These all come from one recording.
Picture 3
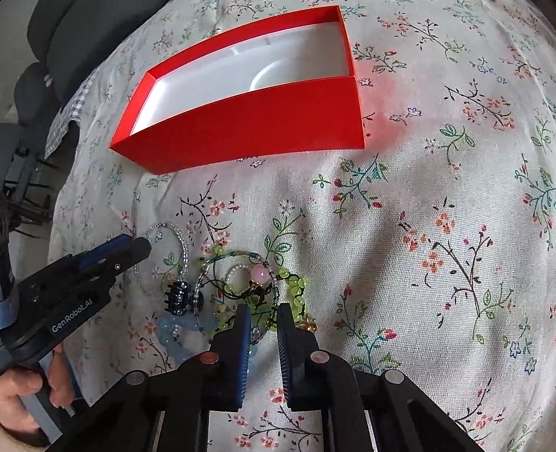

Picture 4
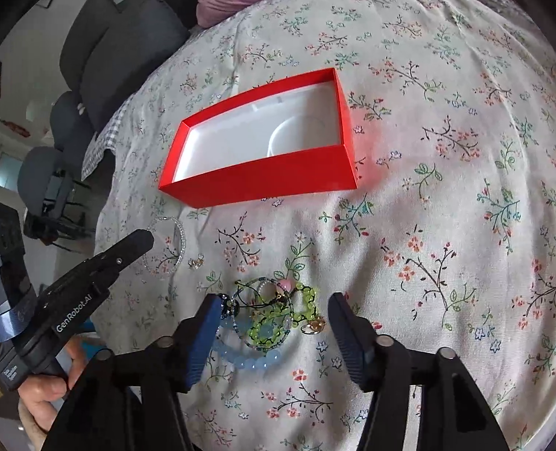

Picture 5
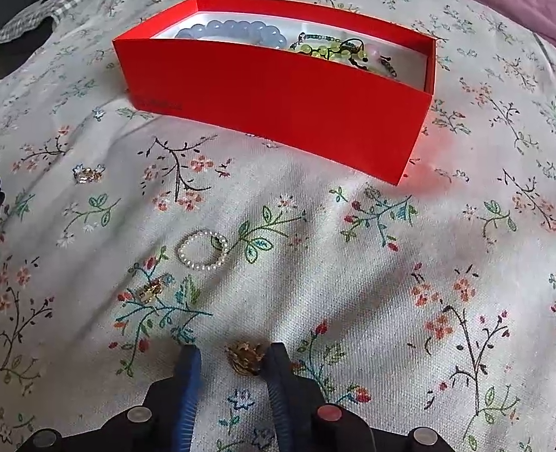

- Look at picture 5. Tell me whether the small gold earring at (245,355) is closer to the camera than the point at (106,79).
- Yes.
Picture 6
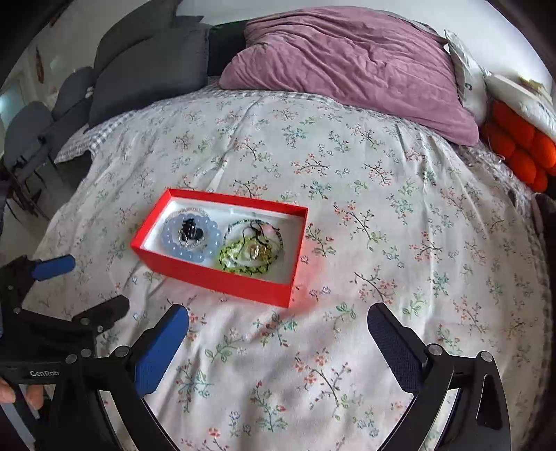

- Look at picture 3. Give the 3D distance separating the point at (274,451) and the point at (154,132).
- Around 21.8cm.
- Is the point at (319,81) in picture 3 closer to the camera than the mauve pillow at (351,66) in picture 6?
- Yes.
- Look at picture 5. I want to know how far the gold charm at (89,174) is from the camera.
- Around 16.3cm.
